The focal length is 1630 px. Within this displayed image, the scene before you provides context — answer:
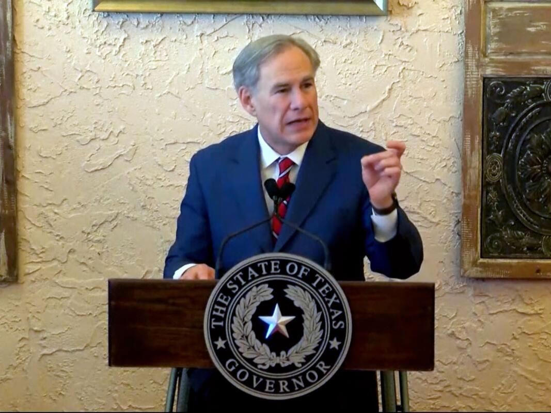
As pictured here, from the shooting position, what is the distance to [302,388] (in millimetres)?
2973

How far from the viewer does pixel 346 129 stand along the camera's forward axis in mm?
5136

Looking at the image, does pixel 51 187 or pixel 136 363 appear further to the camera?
pixel 51 187

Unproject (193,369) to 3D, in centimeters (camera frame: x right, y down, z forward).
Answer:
(-18, 37, 368)

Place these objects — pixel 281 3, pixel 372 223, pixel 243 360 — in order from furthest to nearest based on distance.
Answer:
1. pixel 281 3
2. pixel 372 223
3. pixel 243 360

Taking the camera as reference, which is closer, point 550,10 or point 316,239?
point 316,239

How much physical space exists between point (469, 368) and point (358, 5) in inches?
49.3

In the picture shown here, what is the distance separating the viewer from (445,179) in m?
5.18

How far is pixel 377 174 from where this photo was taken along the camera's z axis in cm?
323

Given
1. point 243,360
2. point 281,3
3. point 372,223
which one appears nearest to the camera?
point 243,360

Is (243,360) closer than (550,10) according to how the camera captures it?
Yes

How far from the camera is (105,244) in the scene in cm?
524

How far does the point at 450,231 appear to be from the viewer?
5.22m

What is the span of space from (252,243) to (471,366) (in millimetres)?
1861

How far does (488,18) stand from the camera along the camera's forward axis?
5021 millimetres

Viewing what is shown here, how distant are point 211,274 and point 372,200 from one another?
0.41 m

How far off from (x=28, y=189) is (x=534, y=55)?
5.41 ft

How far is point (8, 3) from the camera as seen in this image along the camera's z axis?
5034mm

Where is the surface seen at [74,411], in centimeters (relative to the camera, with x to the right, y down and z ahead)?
(-67, 68, 542)

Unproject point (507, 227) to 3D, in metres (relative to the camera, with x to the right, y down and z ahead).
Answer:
(0.74, 0.07, 5.20)

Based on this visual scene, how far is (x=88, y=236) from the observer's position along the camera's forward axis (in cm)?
524

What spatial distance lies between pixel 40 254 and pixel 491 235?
144 centimetres

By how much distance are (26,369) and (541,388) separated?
169 centimetres
